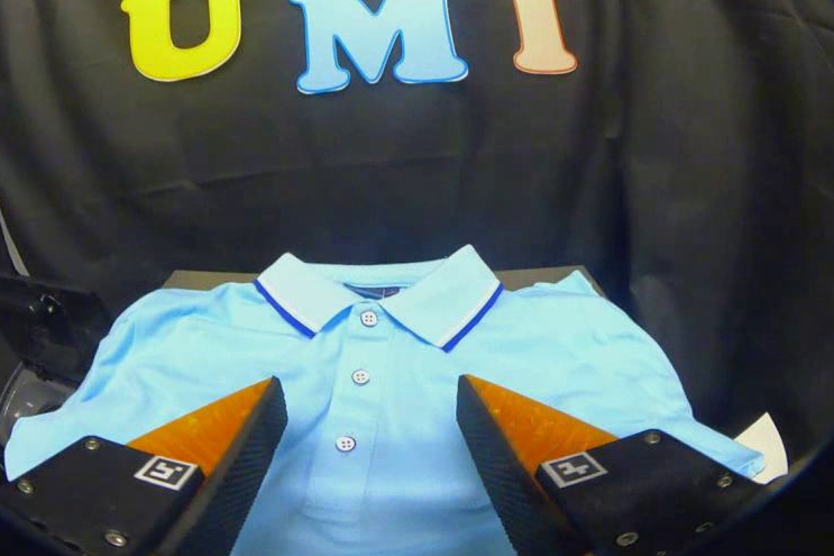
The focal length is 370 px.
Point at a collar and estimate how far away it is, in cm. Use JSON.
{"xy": [451, 285], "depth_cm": 23.5}
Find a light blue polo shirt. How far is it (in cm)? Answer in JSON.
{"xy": [541, 336], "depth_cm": 19.9}
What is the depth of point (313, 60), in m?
0.704
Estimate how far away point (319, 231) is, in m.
0.871
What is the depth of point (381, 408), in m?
0.168
